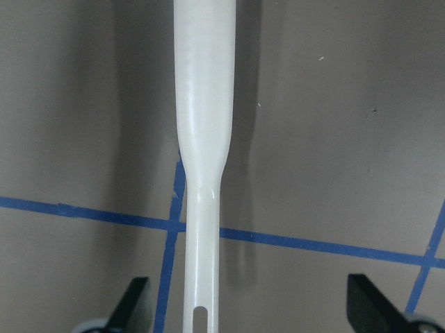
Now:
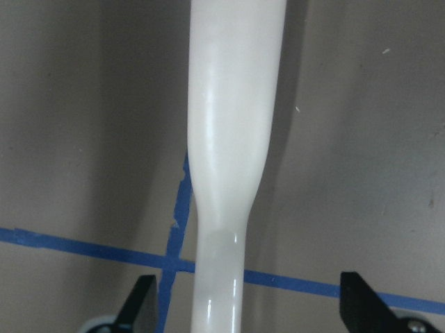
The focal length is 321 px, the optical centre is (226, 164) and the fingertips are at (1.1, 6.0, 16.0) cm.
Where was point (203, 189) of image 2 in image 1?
[189, 161]
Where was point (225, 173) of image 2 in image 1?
[203, 150]
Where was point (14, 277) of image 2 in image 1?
[58, 241]
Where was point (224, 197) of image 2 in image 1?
[204, 167]
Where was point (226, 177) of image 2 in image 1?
[204, 153]
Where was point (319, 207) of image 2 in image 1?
[282, 178]
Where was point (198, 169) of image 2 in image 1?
[185, 148]
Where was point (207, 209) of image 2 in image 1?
[192, 177]
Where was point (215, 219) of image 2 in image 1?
[198, 184]
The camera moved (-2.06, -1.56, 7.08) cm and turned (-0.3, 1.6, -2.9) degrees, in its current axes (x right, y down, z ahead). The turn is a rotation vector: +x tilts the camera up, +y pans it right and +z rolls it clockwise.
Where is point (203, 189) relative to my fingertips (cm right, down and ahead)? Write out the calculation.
In image 1: (189, 161)
Lens distortion: small
With the camera's turn undone = (189, 161) rotated by (0.3, -1.6, 2.9) degrees = (180, 157)
Parallax in y = 157 - 189 = -32 px
Pixels from centre = 157 - 164 = -7 px
Depth = (focal length * move down - pixels from centre * move ahead) / parallax = (321 * (-1.56) - (-7) * 7.08) / (-32) = (-500.76 - (-49.56)) / (-32) = -451.2 / (-32) = 14.1 cm
Right of the camera = (x - centre x) * depth / focal length = (203 - 226) * 14.1 / 321 = -1.0 cm
Down from the camera = (y - centre y) * depth / focal length = (189 - 164) * 14.1 / 321 = 1.1 cm
From the fingertips = (right, down, depth) - fingertips = (-1.0, 1.1, 14.1) - (1.1, 6.0, 16.0) = (-2.1, -4.9, -1.9) cm
Is that point where the fingertips would close? no
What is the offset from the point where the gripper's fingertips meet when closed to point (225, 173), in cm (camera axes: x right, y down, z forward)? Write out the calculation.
In image 1: (203, 150)
Lens distortion: small
With the camera's turn undone = (203, 150) rotated by (0.3, -1.6, 2.9) degrees = (195, 147)
Parallax in x = 195 - 225 = -30 px
Pixels from centre = 195 - 226 = -31 px
Depth = (focal length * move right - pixels from centre * move ahead) / parallax = (321 * (-2.06) - (-31) * 7.08) / (-30) = (-661.26 - (-219.48)) / (-30) = -441.78 / (-30) = 14.7 cm
Right of the camera = (x - centre x) * depth / focal length = (225 - 226) * 14.7 / 321 = 0.0 cm
Down from the camera = (y - centre y) * depth / focal length = (173 - 164) * 14.7 / 321 = 0.4 cm
From the fingertips = (right, down, depth) - fingertips = (0.0, 0.4, 14.7) - (1.1, 6.0, 16.0) = (-1.1, -5.6, -1.3) cm
Is that point where the fingertips would close? no
